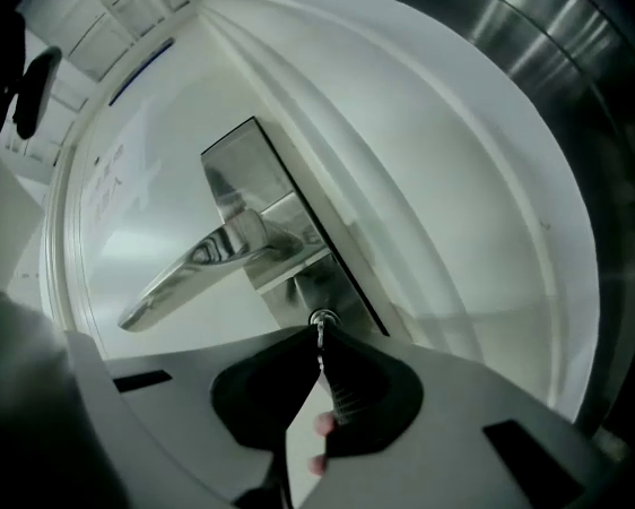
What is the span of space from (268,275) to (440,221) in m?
0.122

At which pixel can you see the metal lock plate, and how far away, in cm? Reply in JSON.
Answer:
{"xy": [255, 186], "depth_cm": 13.2}

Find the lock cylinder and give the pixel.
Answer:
(321, 319)

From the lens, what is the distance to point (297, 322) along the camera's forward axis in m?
0.126

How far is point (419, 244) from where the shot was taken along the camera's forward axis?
94 mm

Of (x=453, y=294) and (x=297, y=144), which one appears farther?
(x=297, y=144)

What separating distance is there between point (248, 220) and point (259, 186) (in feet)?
0.229

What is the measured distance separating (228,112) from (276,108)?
7.5 centimetres

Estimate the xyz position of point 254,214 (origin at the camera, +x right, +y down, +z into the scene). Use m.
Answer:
(-0.030, -0.019, 0.078)

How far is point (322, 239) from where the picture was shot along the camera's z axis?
0.120m

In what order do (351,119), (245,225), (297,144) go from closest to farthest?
(245,225) → (351,119) → (297,144)

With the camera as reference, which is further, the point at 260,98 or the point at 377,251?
the point at 260,98

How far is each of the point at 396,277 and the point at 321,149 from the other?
0.096 meters

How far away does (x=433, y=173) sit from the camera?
0.085 metres

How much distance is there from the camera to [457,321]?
0.296ft

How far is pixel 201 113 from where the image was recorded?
14.9 cm

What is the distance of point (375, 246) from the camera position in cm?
10.1

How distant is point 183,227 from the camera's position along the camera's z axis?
15.0 centimetres

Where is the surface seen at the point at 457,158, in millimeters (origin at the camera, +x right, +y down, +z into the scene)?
(86, -58, 78)

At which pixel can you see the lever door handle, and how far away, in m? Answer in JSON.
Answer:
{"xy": [202, 258], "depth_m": 0.070}
